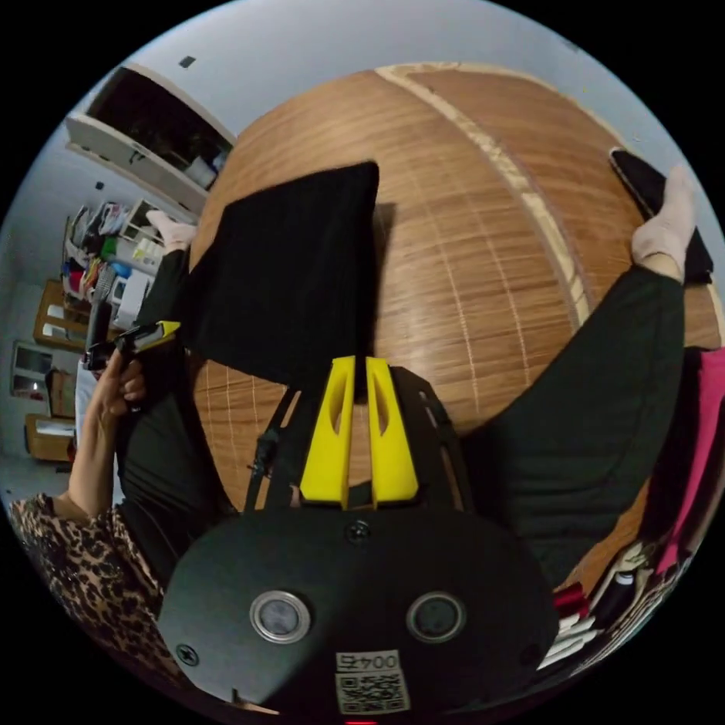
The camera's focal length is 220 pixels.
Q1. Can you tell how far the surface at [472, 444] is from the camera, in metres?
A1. Approximately 0.216 metres.

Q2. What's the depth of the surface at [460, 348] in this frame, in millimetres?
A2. Approximately 233 millimetres.

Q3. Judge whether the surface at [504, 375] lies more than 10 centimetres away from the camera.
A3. Yes.

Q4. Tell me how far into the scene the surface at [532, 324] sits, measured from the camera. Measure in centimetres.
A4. Approximately 20.6 centimetres.

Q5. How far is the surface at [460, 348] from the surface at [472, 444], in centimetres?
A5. Approximately 11.2 centimetres.

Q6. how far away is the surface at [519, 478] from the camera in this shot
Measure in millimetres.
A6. Approximately 192 millimetres.

